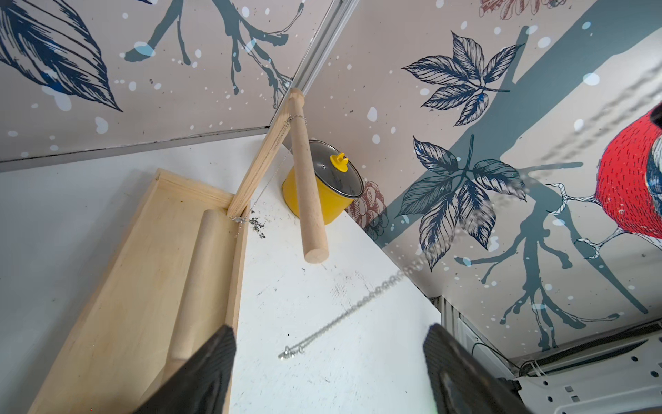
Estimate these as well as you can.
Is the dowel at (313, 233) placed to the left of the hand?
Yes.
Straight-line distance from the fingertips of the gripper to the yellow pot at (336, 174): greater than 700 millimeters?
No.
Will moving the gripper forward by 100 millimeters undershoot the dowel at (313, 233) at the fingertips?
No.
